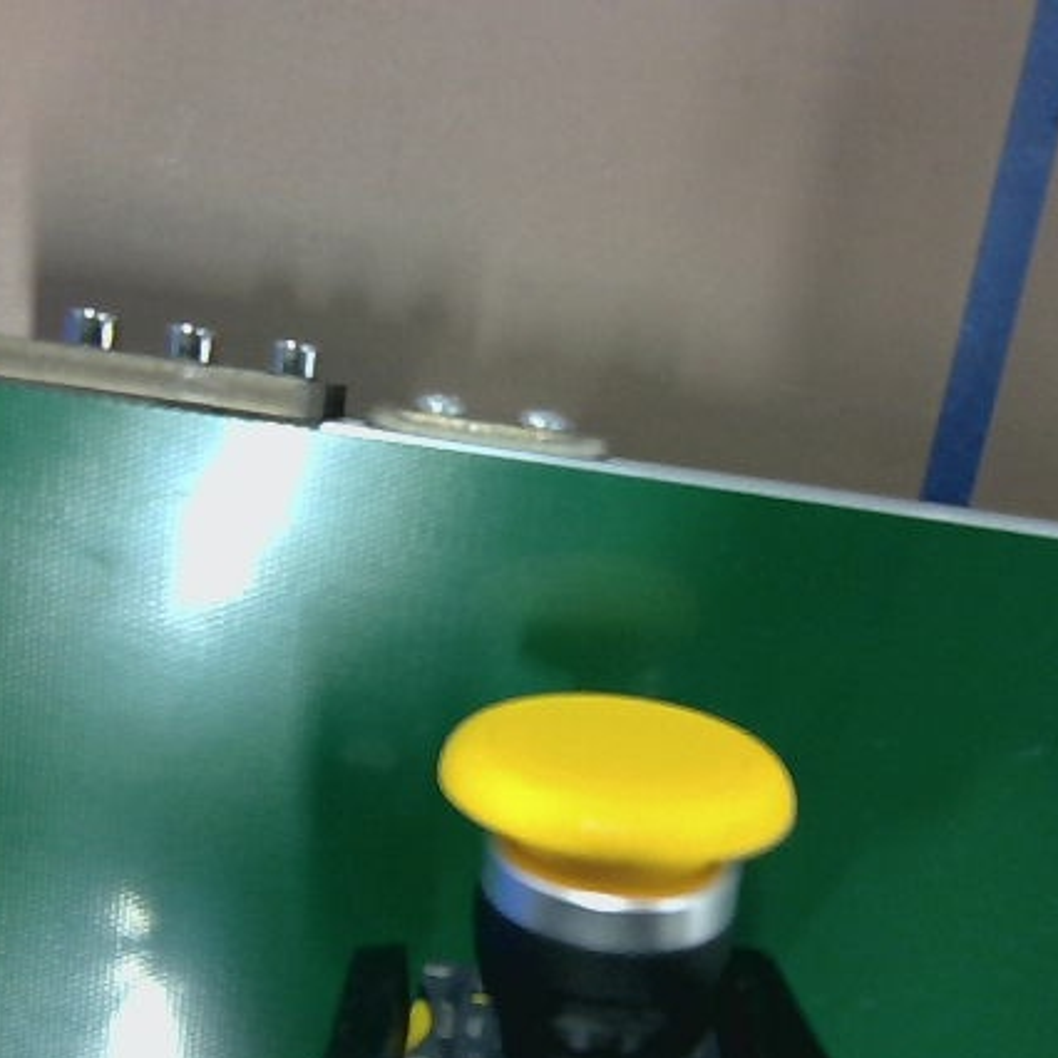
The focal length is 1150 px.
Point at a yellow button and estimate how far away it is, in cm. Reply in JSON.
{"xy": [612, 793], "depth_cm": 12.7}
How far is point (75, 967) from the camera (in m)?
0.174
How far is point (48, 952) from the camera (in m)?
0.174
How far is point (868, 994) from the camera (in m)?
0.174
